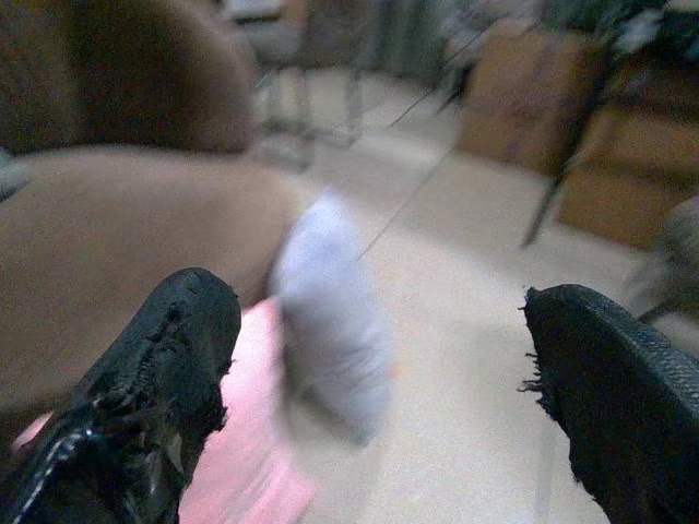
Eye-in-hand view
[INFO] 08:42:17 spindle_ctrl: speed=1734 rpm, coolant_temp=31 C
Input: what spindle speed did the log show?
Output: 1734 rpm
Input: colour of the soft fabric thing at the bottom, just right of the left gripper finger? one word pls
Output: Pink
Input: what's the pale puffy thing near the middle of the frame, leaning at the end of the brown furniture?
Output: a pillow or cushion
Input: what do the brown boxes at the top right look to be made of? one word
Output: Cardboard
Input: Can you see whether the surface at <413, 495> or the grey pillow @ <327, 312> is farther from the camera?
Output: the surface at <413, 495>
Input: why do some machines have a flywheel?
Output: It stores rotational energy and smooths out changes in speed.
